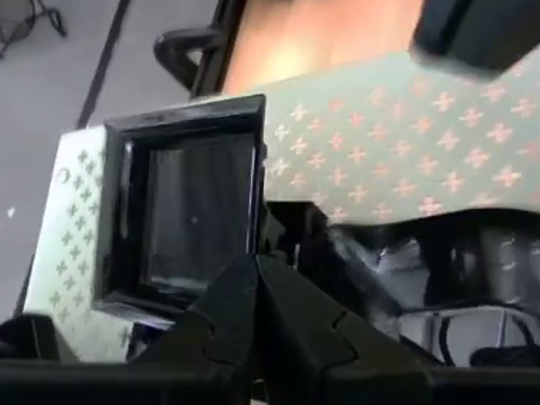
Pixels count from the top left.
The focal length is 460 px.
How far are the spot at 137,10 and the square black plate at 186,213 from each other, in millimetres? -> Around 2094 millimetres
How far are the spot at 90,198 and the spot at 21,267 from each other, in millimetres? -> Around 1778 millimetres
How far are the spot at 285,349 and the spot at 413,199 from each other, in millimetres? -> Around 113 millimetres
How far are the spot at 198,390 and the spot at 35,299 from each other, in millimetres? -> Around 236 millimetres
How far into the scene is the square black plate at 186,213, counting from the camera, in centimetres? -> Around 14.5 centimetres
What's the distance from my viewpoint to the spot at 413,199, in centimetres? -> Around 17.5 centimetres
